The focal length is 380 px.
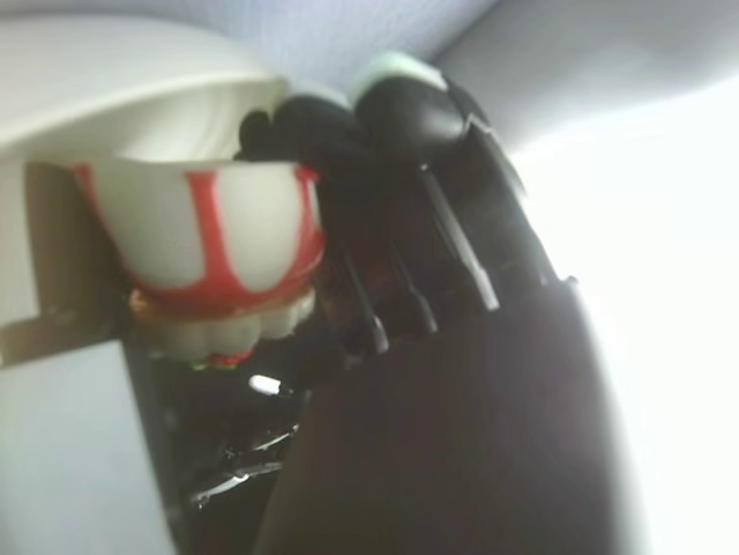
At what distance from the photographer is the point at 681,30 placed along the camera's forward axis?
0.667ft

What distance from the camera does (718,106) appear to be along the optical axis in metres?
0.204

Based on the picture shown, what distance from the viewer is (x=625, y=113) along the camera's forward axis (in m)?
0.249

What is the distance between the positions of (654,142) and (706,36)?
6.1 cm

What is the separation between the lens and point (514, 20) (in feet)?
0.915

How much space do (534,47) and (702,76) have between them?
11.6 cm

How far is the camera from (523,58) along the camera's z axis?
0.949ft

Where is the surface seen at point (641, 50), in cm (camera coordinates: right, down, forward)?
(14.7, -14.7, 22.4)

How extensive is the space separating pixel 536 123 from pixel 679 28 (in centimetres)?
11.4

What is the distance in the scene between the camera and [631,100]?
0.795 ft

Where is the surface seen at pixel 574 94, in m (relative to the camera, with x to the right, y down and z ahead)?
(0.128, -0.144, 0.272)

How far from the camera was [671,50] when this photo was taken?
21.2 cm

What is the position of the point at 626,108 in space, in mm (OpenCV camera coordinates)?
(151, -122, 247)

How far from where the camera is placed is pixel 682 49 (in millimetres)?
207

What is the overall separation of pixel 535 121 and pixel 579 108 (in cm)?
4.2

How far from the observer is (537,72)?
28.5cm
